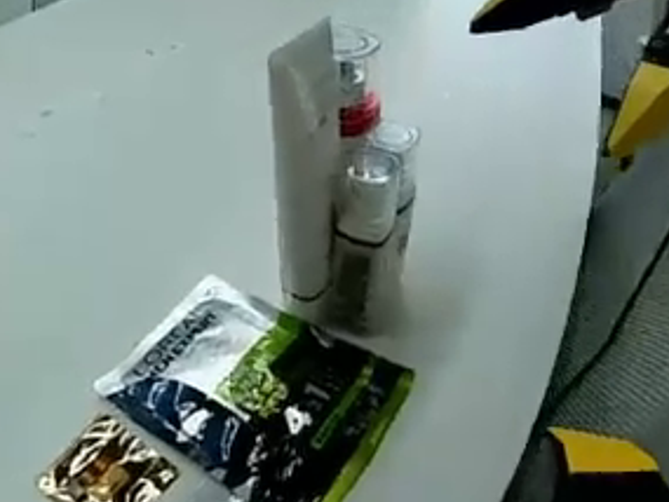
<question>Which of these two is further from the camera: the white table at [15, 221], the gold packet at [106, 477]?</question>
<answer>the white table</answer>
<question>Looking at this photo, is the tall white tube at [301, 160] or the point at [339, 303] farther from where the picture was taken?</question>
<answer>the point at [339, 303]</answer>
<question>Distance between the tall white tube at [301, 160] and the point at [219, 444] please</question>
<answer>6.2 inches</answer>
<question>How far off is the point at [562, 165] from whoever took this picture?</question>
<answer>18.2 inches</answer>
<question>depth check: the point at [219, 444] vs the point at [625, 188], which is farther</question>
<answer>the point at [625, 188]</answer>
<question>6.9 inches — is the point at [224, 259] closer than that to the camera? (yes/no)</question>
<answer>no</answer>
